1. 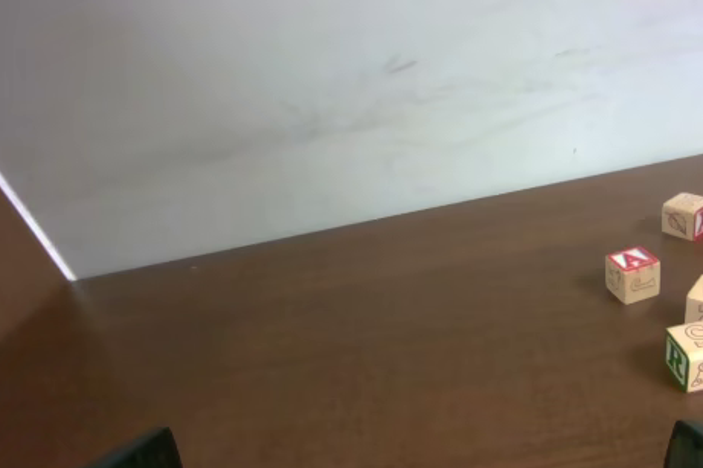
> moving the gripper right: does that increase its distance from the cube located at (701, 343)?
no
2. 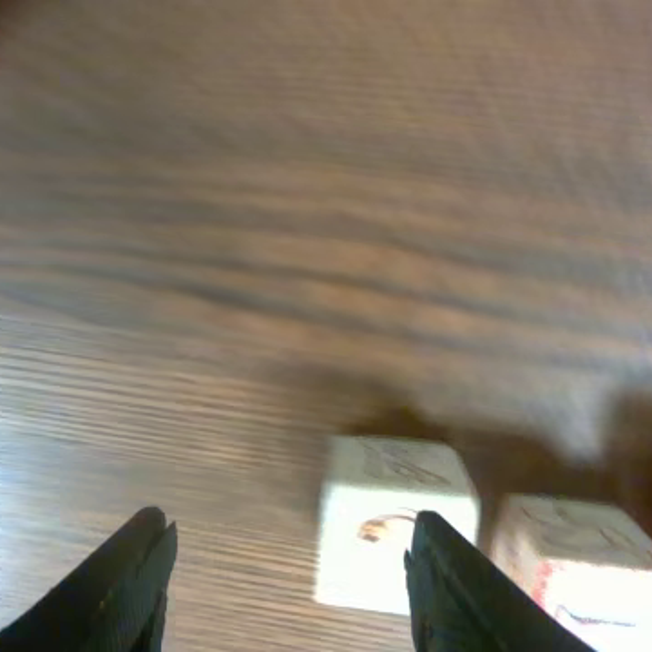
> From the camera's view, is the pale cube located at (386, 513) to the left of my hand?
no
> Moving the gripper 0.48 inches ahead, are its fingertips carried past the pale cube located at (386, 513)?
no
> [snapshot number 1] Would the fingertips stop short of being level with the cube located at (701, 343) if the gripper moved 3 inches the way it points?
yes
